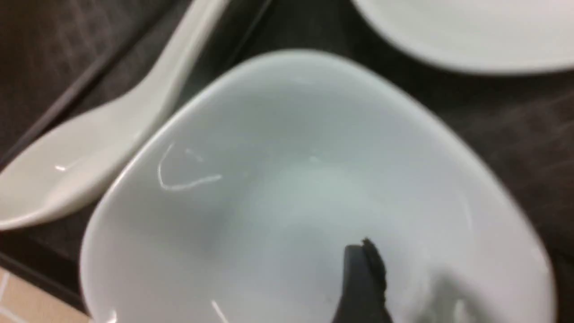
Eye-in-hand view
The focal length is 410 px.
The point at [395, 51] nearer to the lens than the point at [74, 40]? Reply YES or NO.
YES.
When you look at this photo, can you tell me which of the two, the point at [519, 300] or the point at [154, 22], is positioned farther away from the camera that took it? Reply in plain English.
The point at [154, 22], I'd say.
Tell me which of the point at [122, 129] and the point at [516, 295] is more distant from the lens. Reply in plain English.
Farther: the point at [122, 129]
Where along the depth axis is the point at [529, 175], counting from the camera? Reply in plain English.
Roughly 5.2 inches.
